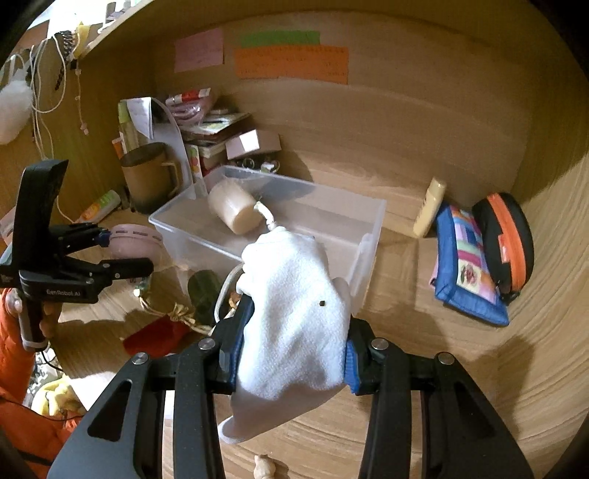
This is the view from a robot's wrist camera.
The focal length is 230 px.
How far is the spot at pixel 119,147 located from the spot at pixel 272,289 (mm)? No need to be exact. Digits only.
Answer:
532
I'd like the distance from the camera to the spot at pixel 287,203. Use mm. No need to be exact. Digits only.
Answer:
337
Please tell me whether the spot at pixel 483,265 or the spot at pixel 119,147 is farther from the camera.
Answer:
spot at pixel 119,147
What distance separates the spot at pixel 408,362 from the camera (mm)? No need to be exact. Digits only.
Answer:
65
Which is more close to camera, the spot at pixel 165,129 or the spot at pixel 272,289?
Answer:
spot at pixel 272,289
